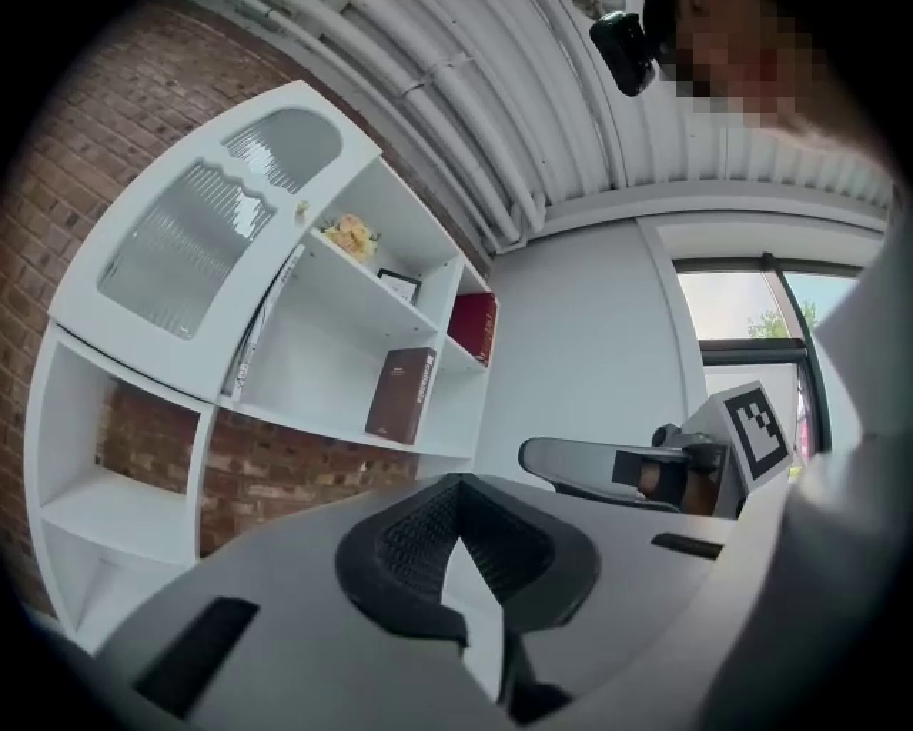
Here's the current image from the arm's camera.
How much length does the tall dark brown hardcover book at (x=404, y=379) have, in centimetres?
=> 23.5 centimetres
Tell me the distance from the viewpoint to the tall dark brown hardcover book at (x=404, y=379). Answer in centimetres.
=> 53.6 centimetres
